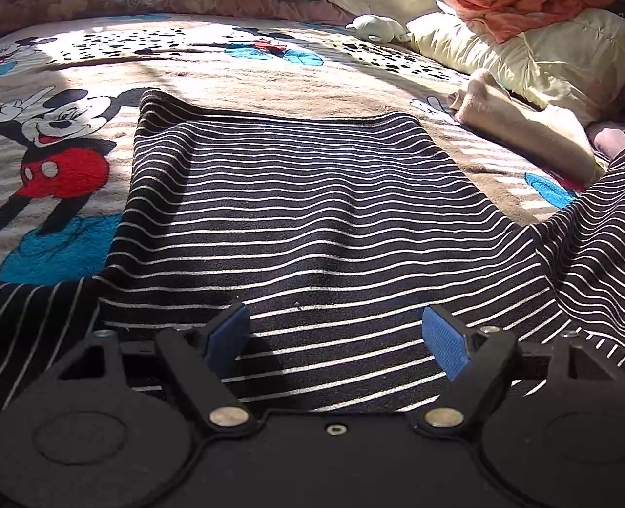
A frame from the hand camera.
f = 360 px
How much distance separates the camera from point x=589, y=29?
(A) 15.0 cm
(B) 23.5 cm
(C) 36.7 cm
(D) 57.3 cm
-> (D) 57.3 cm
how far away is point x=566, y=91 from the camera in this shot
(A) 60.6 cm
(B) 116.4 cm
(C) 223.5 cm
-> (A) 60.6 cm
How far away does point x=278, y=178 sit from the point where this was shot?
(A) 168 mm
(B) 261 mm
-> (B) 261 mm
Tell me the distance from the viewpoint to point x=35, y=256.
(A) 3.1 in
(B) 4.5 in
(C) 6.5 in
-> (C) 6.5 in
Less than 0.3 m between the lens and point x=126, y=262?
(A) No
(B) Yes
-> (B) Yes
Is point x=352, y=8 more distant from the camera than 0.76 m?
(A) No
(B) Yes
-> (B) Yes
